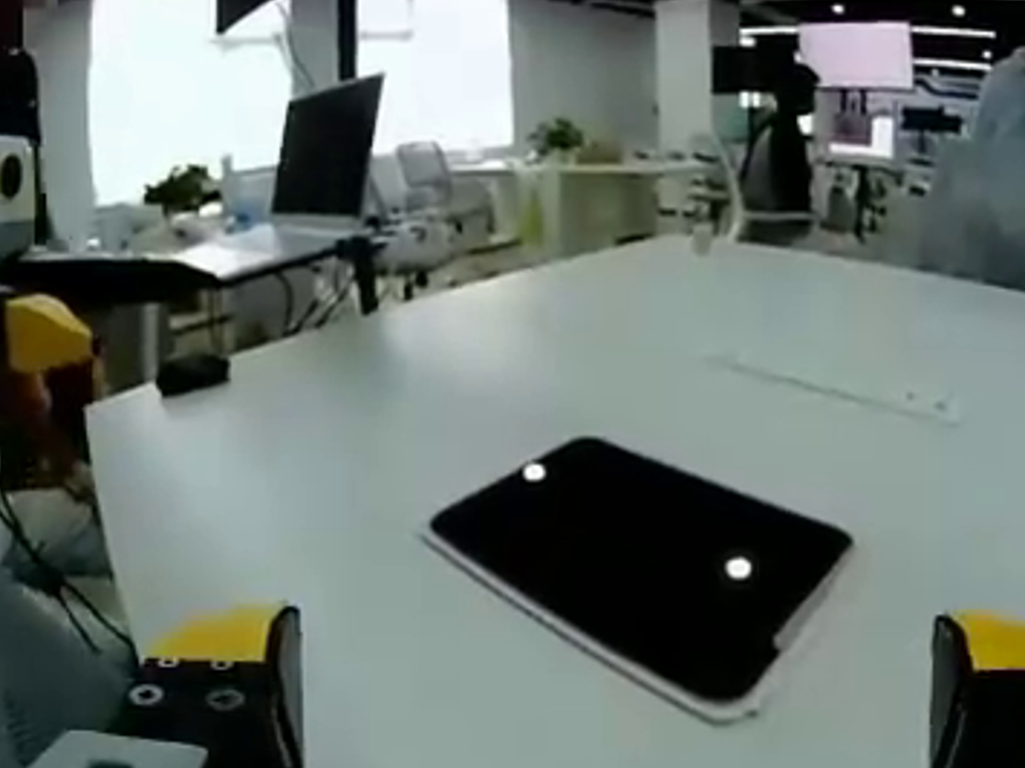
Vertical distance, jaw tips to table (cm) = 14
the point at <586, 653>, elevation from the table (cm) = 0
